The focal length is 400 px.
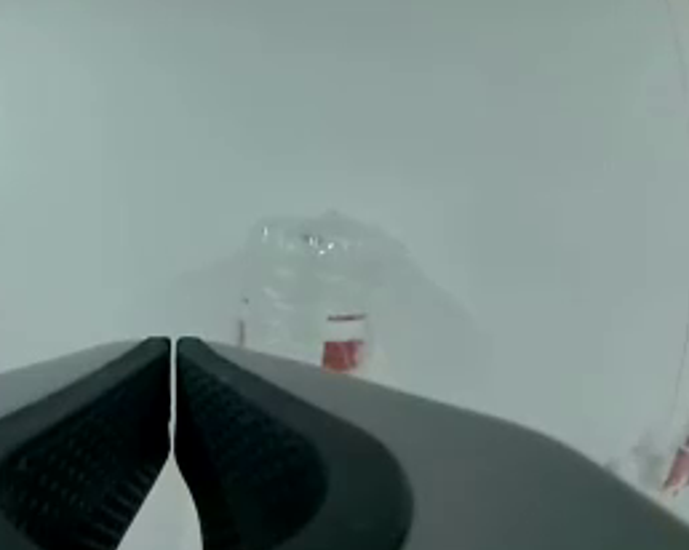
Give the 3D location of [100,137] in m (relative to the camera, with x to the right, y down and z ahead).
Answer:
(-0.687, -0.377, 0.964)

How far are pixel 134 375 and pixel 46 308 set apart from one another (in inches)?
49.03

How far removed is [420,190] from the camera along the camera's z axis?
0.960 m

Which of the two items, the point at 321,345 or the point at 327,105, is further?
the point at 327,105

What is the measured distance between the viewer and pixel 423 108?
94.4 centimetres

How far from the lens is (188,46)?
93.5cm

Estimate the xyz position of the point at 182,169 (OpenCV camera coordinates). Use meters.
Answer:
(-0.410, -0.266, 0.970)

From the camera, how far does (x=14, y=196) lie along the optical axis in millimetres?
984

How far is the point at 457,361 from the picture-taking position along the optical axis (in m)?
0.989

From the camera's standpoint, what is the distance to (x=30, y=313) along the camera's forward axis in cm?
101.4

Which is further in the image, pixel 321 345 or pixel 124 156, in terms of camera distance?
pixel 124 156

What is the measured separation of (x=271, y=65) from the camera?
3.081 ft

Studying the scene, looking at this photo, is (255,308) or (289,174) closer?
(255,308)

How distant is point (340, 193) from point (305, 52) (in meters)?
0.375

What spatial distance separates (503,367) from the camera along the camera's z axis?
3.247 ft

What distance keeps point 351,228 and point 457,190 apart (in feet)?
1.109

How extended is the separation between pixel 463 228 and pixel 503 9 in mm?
553

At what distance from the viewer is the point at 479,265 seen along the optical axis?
3.187 ft

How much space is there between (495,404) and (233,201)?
77.8cm

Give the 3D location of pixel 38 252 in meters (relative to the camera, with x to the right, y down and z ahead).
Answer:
(-0.905, -0.019, 1.000)

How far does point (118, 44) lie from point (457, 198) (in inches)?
41.11
